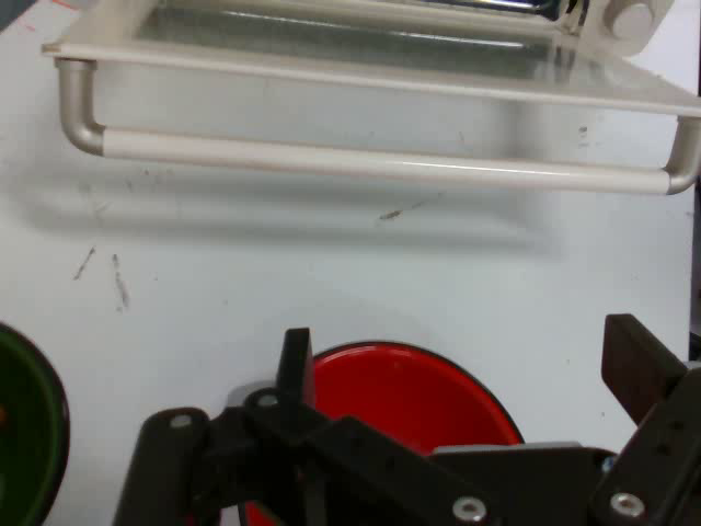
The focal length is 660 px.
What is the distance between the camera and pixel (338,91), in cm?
About 55.8cm from the camera.
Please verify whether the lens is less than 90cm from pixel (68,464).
yep
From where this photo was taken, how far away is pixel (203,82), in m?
It's roughly 0.542m from the lens.
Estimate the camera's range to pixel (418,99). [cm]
The camera is 56.9cm from pixel (418,99).
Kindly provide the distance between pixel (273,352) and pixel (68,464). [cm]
About 13.1cm, straight-line.
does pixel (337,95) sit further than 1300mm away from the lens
nope
